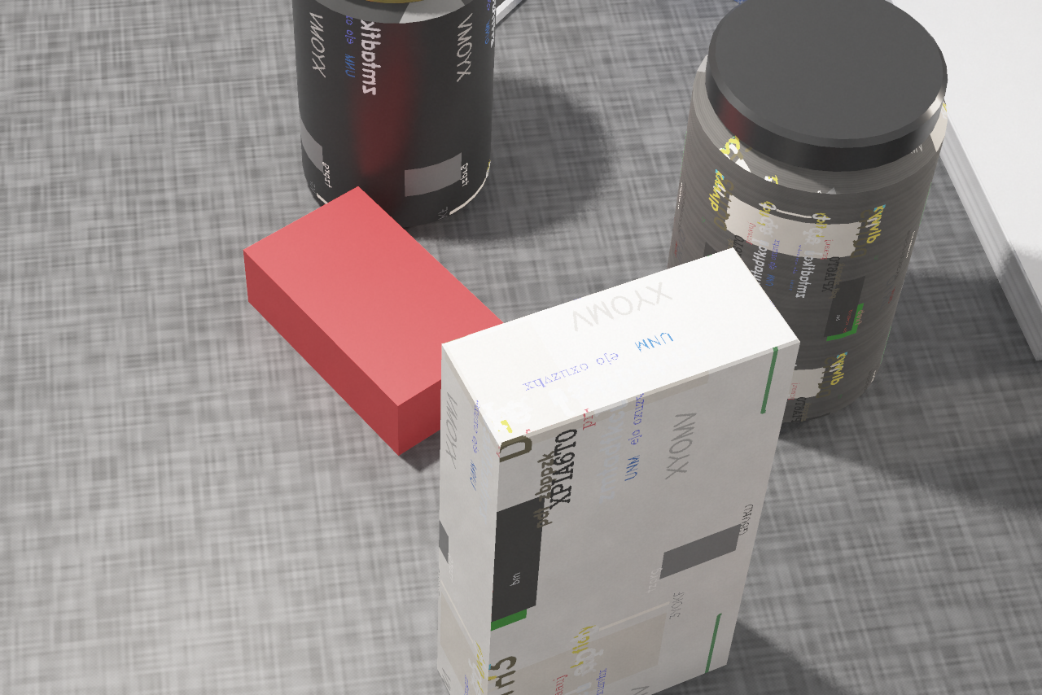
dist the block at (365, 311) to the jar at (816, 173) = 187 mm
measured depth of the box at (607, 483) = 575 mm
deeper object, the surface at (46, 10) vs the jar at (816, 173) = the surface at (46, 10)
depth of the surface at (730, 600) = 665 mm
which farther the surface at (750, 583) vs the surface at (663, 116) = the surface at (663, 116)
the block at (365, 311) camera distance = 758 mm
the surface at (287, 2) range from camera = 913 mm
